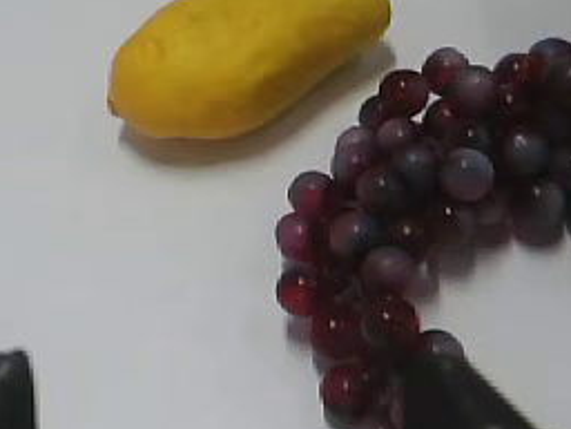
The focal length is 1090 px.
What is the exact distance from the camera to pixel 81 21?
1.735 feet

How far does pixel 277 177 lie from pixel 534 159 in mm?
107

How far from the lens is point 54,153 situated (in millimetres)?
478

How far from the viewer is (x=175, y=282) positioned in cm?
43.7

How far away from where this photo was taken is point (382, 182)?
1.335 feet

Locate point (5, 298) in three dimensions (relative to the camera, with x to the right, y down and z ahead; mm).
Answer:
(-112, 34, 434)

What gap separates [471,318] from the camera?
1.393ft

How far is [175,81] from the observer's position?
0.442 meters

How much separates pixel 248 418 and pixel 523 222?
0.137 meters

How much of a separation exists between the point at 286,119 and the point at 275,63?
0.043 metres

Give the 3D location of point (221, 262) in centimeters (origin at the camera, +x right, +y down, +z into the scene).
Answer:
(-2.6, 1.9, 44.2)

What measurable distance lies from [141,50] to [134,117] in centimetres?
2.8

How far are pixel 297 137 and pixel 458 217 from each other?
0.092 m

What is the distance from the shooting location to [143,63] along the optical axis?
0.446 meters

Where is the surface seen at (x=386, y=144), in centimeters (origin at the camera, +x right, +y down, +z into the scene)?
(4.0, -2.8, 43.3)

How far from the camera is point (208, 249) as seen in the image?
0.447m

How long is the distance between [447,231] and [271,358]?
0.082 m

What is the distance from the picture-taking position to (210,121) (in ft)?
1.477
